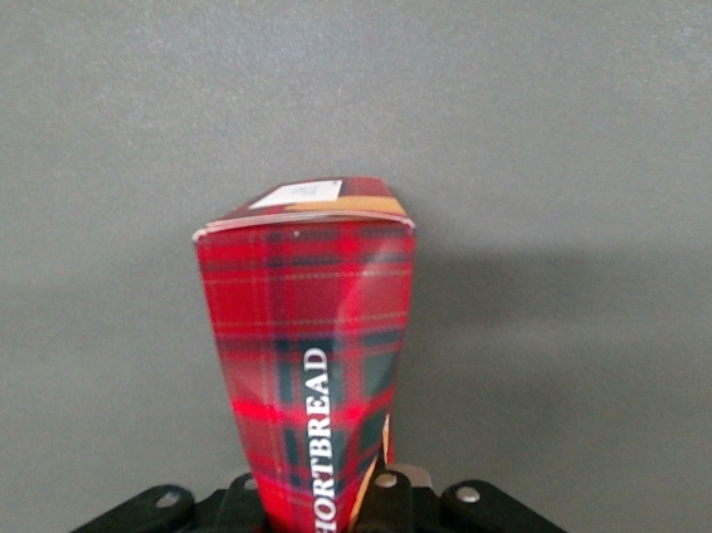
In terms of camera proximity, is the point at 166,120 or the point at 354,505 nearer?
the point at 354,505

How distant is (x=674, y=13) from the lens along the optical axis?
0.179 meters

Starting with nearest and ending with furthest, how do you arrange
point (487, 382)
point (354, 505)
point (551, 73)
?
point (354, 505), point (551, 73), point (487, 382)

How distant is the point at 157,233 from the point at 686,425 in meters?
0.241

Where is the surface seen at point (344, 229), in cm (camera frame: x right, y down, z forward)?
(-0.2, -0.6, 7.9)

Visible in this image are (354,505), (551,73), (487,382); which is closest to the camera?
(354,505)

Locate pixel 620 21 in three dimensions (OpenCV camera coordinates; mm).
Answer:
(97, -90, 179)

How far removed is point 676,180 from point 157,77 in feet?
0.665

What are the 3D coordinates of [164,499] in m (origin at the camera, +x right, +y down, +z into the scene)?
(-0.043, 0.053, 0.108)

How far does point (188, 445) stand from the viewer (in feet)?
0.699

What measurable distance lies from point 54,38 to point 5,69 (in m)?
0.022

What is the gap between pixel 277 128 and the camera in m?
0.186

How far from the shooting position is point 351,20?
7.04 inches

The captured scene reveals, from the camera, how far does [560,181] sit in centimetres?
19.1

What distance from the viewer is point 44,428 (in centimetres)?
21.1

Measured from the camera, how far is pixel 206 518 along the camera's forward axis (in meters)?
0.110

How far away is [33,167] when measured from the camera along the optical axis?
188 millimetres

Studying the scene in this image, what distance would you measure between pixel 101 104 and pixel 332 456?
163 millimetres

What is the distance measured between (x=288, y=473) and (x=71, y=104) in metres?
0.165

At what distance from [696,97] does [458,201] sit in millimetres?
98

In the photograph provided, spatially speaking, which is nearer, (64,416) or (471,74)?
(471,74)

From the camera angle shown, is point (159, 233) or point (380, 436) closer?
point (380, 436)

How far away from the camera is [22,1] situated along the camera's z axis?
177mm
